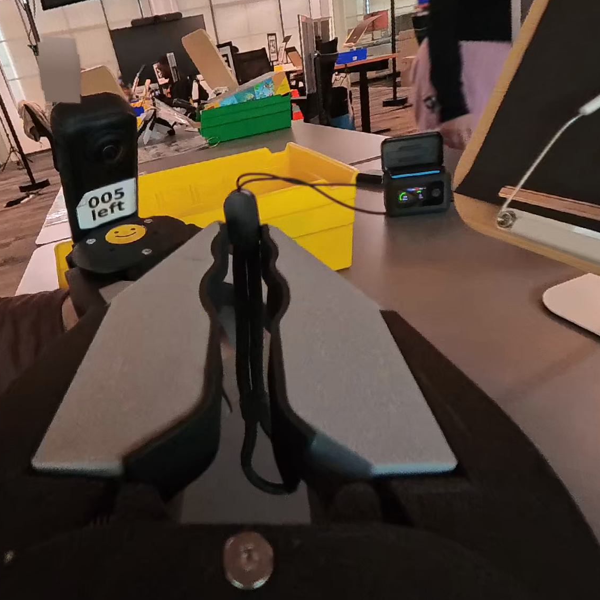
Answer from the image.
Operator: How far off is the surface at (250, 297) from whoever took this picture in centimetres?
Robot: 14.4 cm
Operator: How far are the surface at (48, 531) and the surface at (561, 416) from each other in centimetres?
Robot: 28.3 cm
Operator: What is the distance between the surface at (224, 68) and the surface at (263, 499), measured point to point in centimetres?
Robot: 152.5 cm
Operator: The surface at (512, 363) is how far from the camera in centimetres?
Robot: 31.2 cm
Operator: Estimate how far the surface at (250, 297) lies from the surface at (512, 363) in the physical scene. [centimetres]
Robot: 23.3 cm
